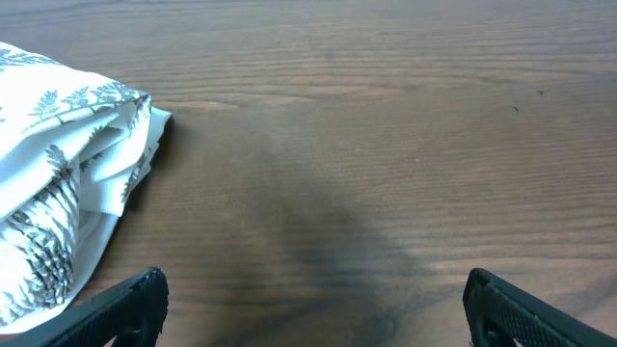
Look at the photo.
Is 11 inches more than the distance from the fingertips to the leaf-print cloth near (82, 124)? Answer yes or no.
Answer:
Yes
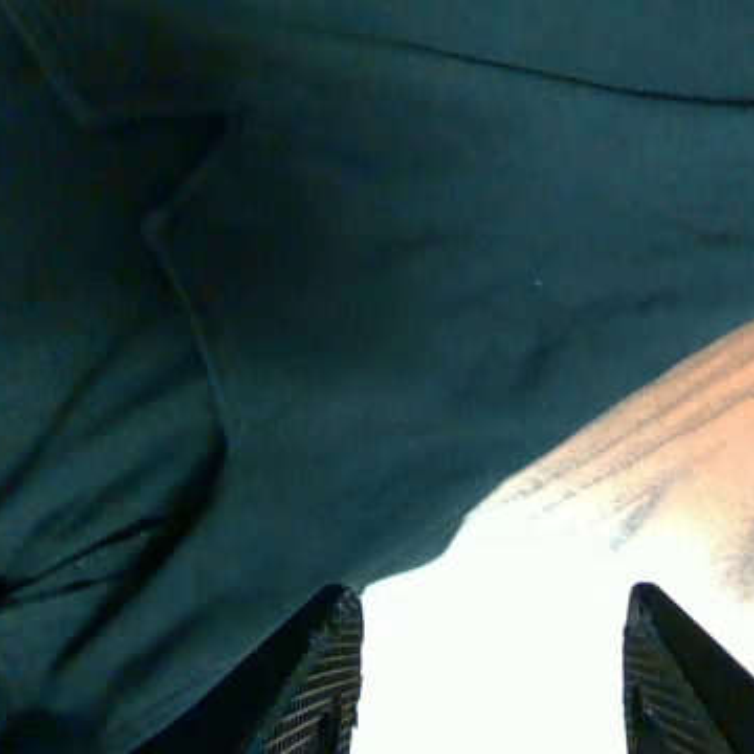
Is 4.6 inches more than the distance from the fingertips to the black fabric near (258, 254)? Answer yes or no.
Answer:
No
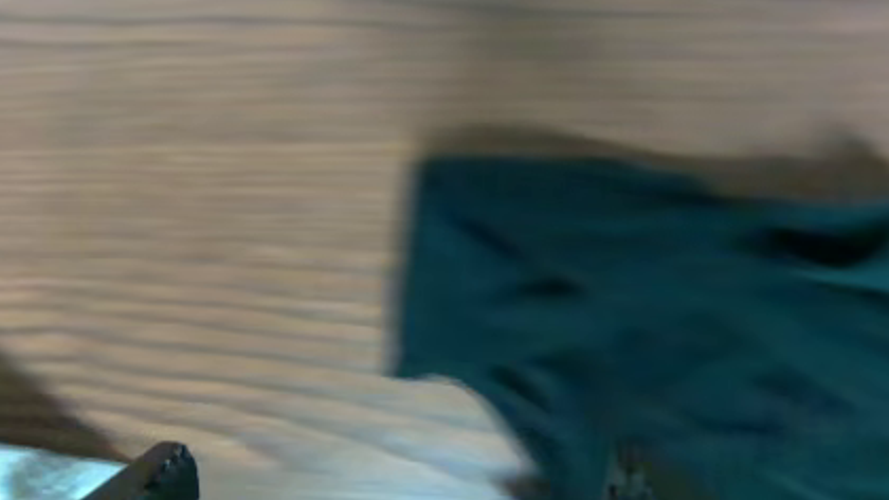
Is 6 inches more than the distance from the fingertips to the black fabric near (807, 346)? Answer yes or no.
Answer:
No
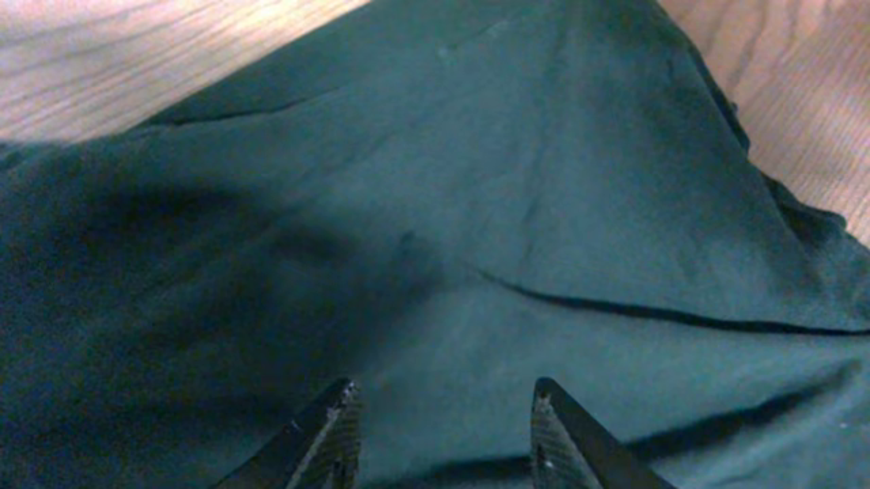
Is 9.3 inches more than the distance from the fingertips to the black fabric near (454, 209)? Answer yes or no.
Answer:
Yes
